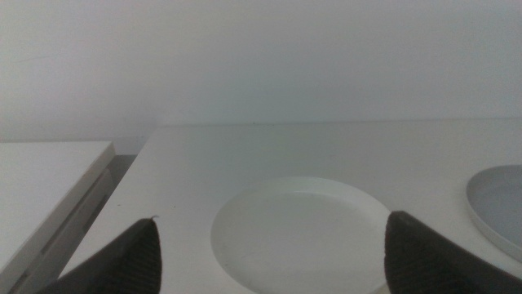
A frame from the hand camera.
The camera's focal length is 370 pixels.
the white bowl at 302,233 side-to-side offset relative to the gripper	38 millimetres right
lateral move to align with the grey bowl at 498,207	255 millimetres right
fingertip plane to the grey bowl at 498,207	247 millimetres
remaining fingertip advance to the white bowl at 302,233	217 millimetres
